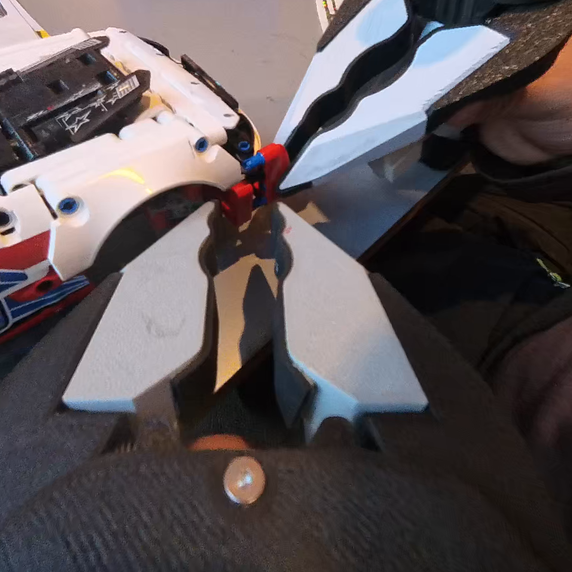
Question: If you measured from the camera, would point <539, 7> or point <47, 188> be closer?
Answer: point <47, 188>

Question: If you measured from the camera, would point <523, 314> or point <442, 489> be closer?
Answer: point <442, 489>

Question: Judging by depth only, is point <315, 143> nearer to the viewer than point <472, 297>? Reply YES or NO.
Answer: YES

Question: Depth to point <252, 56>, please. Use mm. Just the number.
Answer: 279

